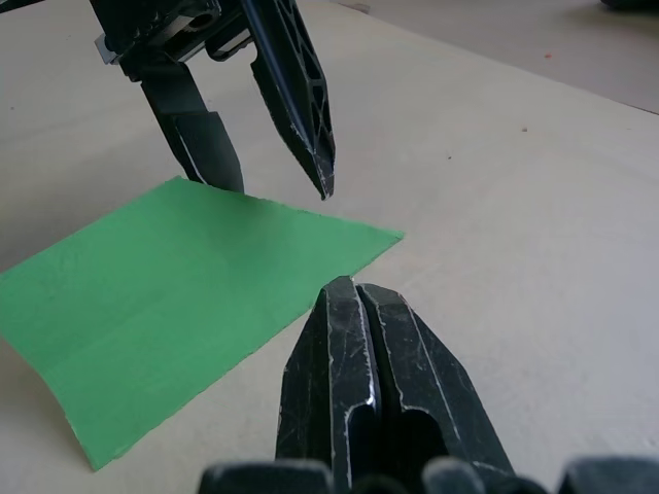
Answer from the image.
Is the spot at pixel (315, 129) nearer the camera than the spot at pixel (232, 48), or is it the reverse? Use a full sentence. From the camera's viewpoint, the closer of the spot at pixel (315, 129) and the spot at pixel (232, 48) is the spot at pixel (315, 129).
Is the spot at pixel (353, 304) nearer to the camera than the spot at pixel (67, 286), or the other way round? Use a full sentence. Weighing the spot at pixel (67, 286) against the spot at pixel (353, 304) for camera distance, the nearer is the spot at pixel (353, 304).
Of the spot at pixel (534, 256) and the spot at pixel (140, 276), which lies nearer to the camera? Use a full sentence. Weighing the spot at pixel (534, 256) against the spot at pixel (140, 276) for camera distance, the nearer is the spot at pixel (140, 276).
Can you tell how far the spot at pixel (490, 314) is from the camera? Use a full sentence. The z-distance from the camera to the spot at pixel (490, 314) is 0.152 m.
Checking: how far is the spot at pixel (315, 129) from the spot at pixel (67, 286)? Use a full sentence. The vector from the spot at pixel (315, 129) to the spot at pixel (67, 286) has a length of 0.096 m.
